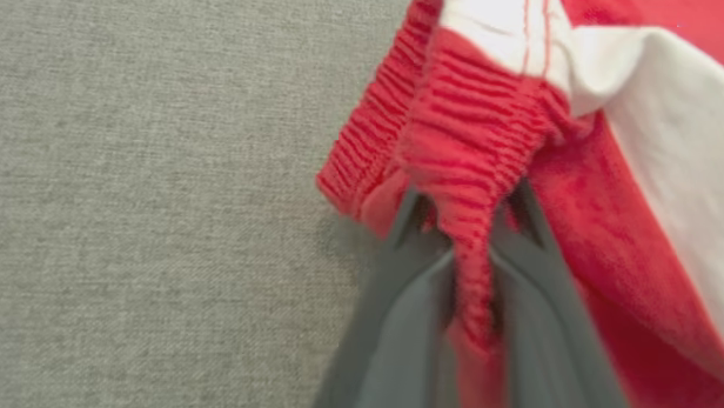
Input: What distance is the spot at pixel <47, 155> from the camera at (cm)? Just the number.
Output: 17.1
Input: Straight-line distance, the spot at pixel <207, 236> to the spot at pixel <47, 155> (cm)? Just the number.
Output: 5.1
Input: Tell me how far into the scene the spot at pixel <42, 129> sits, measured from the camera. I need it in cm. Just the number.
Output: 17.5
Input: Camera distance of the spot at pixel <207, 236> (cm)? Just the number.
Output: 16.5
Input: Which is nearer to us in this shot, the spot at pixel <114, 332> or the spot at pixel <171, 53>?
Output: spot at pixel <114, 332>
